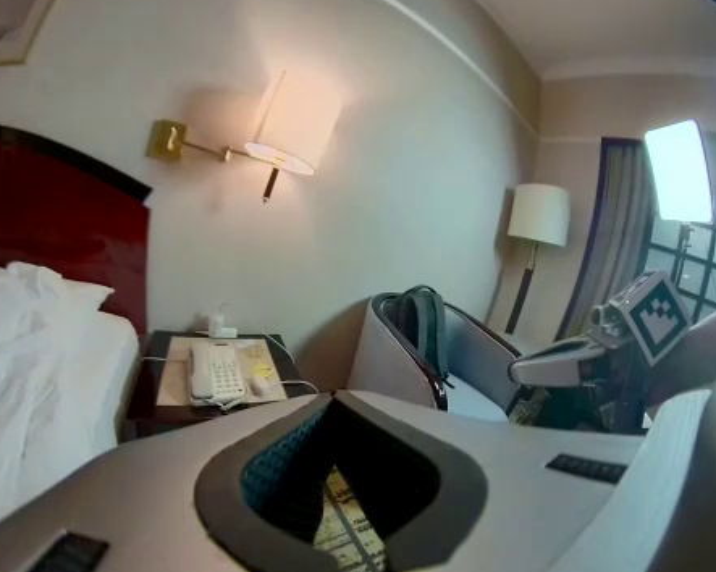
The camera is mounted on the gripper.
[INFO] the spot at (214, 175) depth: 27.8 inches.
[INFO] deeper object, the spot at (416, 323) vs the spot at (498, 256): The spot at (498, 256).
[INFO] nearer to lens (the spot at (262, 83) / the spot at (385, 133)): The spot at (262, 83).
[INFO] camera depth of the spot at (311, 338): 45.3 inches.
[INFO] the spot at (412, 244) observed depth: 51.0 inches.
